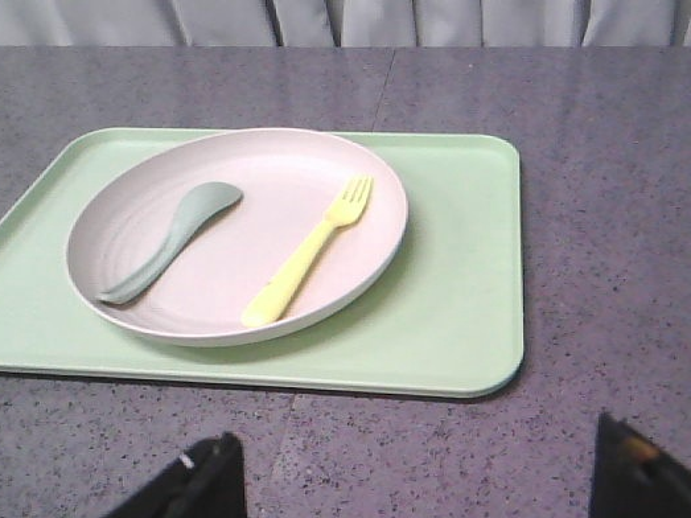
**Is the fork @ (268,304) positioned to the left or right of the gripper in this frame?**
left

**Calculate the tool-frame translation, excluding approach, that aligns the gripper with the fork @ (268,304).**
left by 8.7cm, down by 7.2cm

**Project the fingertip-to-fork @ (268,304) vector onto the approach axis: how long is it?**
27.9cm

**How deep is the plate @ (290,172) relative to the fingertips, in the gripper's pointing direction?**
41.6cm

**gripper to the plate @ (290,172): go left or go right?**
left

